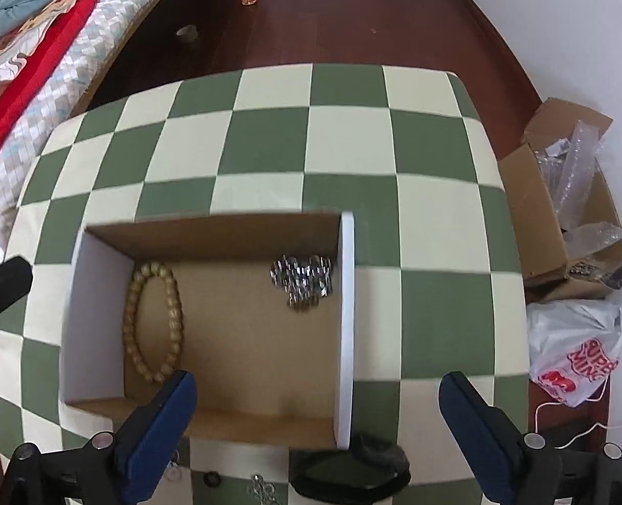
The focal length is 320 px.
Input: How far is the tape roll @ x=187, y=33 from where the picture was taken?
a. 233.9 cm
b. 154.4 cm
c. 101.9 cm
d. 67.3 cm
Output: c
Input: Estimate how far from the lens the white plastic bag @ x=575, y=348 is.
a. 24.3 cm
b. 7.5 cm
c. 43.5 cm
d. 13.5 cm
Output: c
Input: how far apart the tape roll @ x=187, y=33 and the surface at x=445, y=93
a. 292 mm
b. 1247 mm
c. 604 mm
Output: b
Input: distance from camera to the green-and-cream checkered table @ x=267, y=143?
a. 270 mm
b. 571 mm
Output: a
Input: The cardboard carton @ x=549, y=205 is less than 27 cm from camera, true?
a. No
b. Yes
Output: a
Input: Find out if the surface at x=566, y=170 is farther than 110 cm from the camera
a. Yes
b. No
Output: b
